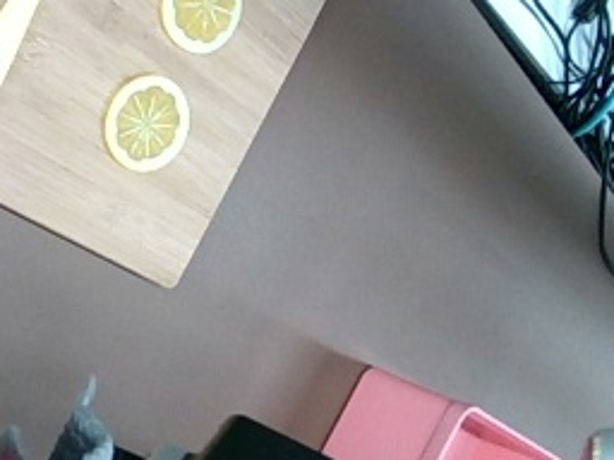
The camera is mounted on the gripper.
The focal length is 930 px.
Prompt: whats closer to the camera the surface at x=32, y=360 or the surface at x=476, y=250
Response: The surface at x=32, y=360

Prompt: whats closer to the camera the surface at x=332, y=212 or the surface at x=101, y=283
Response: The surface at x=101, y=283

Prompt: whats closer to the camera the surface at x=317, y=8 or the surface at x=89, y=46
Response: The surface at x=89, y=46

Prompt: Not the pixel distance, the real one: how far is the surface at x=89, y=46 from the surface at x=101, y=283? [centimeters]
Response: Around 15.4 centimeters

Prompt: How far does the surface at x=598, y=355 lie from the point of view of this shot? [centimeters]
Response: Around 111.7 centimeters

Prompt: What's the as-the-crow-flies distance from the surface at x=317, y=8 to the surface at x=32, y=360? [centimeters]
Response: Around 30.3 centimeters

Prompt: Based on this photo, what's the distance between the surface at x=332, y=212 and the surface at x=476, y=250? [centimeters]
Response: Around 20.5 centimeters

